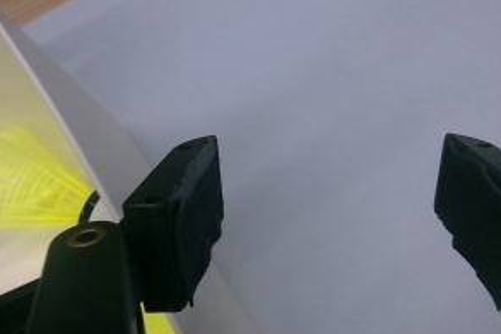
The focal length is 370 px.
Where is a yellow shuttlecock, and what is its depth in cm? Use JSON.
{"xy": [17, 189], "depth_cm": 23.5}
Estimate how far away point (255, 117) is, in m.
0.278
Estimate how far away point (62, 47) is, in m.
0.288
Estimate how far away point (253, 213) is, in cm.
25.9
